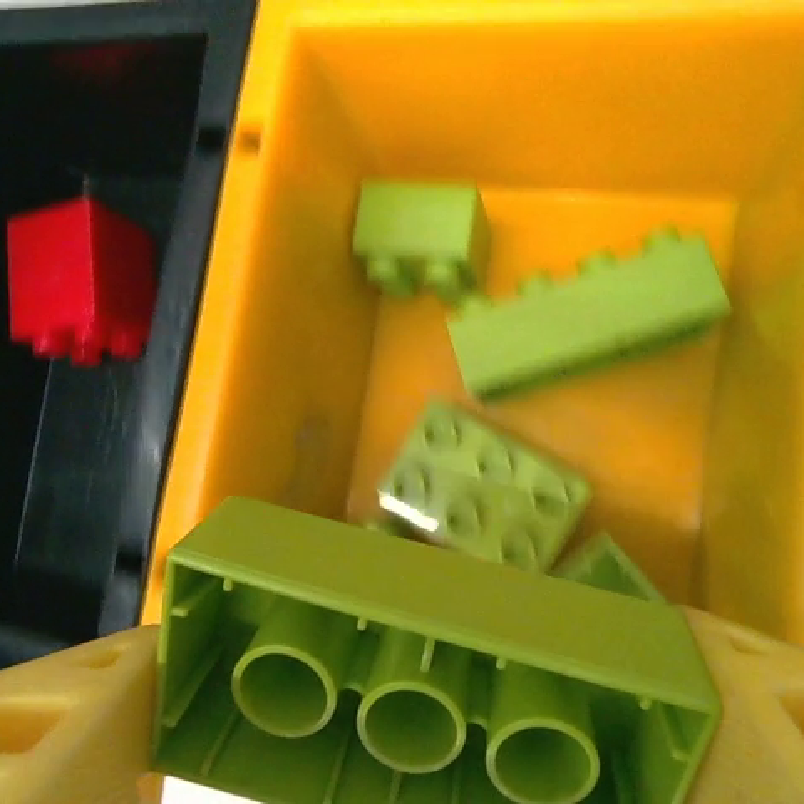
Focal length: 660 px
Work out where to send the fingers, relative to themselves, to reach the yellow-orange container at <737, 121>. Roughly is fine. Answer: 72 mm right, 67 mm up and 82 mm forward
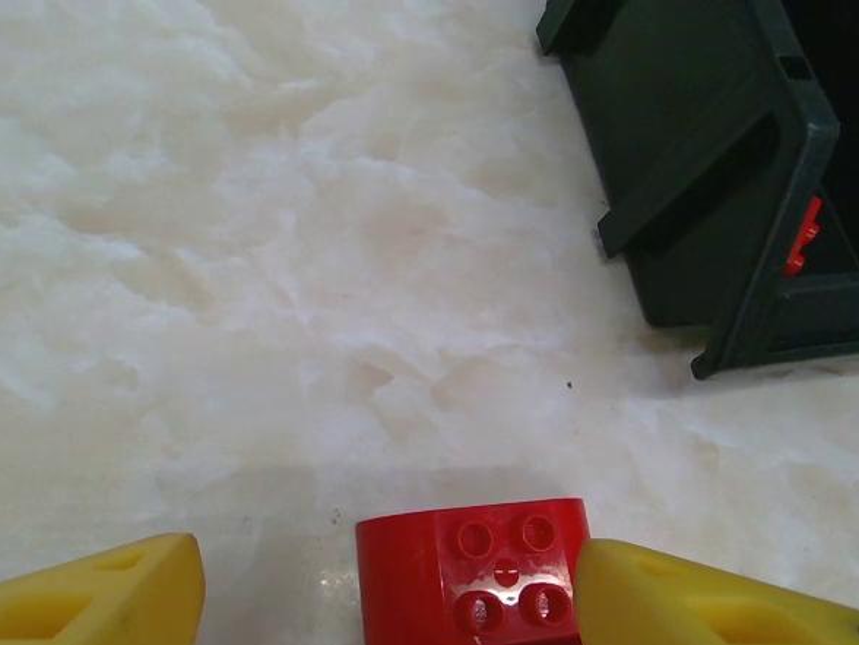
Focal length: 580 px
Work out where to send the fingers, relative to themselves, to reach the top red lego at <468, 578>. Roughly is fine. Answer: 18 mm right, 32 mm down and 27 mm forward
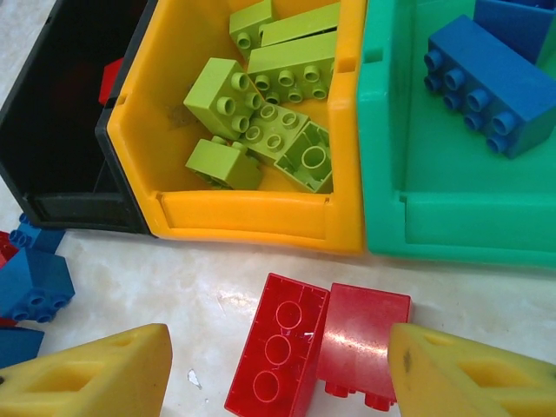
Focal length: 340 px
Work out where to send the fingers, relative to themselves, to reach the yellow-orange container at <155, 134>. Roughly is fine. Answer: 66 mm left, 31 mm up and 114 mm forward
